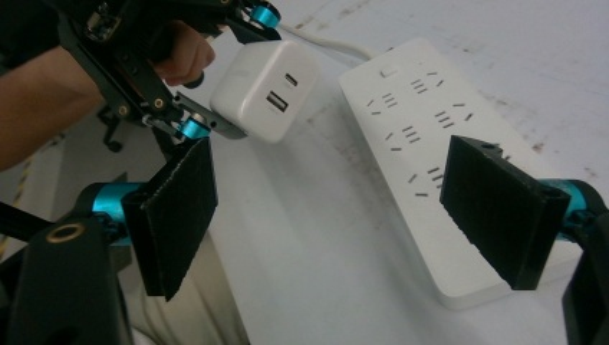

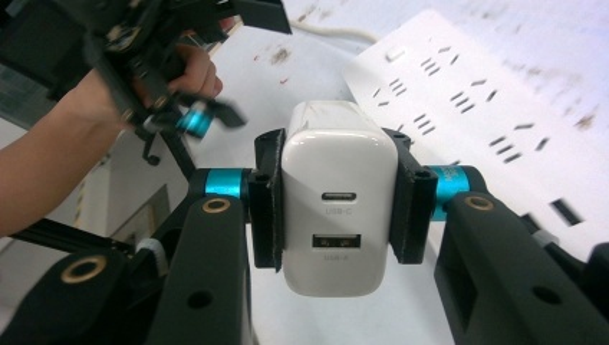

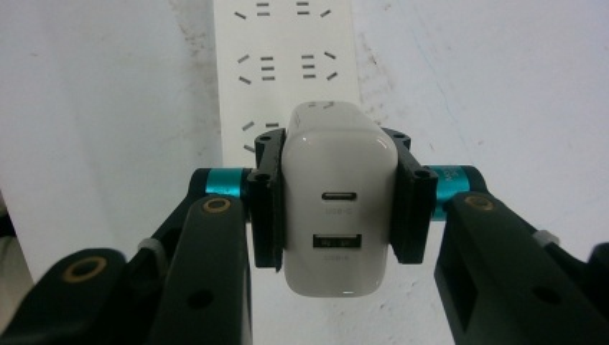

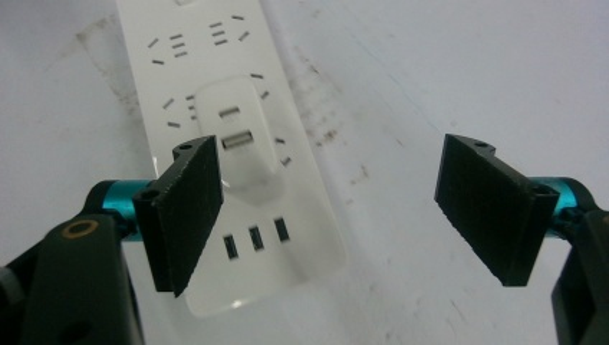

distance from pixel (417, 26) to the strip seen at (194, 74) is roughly 6 inches
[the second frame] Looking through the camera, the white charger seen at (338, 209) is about 4 inches away.
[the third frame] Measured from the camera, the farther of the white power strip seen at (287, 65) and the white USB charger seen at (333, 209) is the white power strip.
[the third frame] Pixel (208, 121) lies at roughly 8 inches from the camera.
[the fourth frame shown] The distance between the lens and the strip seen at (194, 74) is 7 inches.
